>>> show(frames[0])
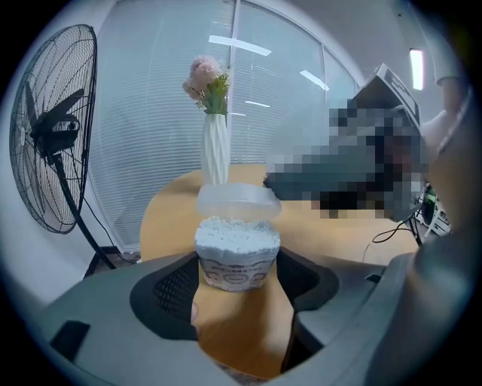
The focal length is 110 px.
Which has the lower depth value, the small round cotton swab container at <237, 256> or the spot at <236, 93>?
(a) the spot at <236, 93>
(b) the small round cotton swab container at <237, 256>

b

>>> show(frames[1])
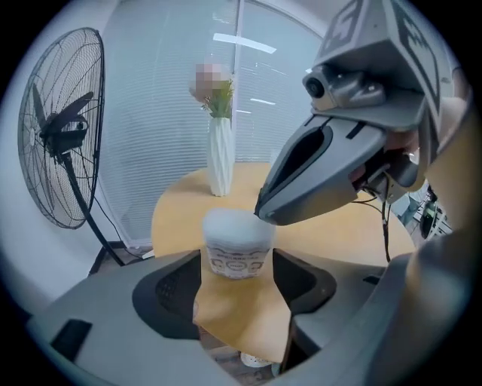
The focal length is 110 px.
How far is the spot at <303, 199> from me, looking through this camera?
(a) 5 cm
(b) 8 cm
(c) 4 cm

b

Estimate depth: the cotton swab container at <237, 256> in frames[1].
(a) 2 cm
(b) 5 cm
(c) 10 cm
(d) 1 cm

c

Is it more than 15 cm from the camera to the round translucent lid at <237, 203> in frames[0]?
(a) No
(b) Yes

a

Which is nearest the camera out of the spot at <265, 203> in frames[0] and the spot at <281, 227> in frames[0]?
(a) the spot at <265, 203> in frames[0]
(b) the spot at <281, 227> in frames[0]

a

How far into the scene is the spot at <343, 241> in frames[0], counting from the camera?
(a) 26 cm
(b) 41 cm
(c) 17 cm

c

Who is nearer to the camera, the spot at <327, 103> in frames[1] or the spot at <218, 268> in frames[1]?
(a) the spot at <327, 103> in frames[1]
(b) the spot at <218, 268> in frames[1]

a

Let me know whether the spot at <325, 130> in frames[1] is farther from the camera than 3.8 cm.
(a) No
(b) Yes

b

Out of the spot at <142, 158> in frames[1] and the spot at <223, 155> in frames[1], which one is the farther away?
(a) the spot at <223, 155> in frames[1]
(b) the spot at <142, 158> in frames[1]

b

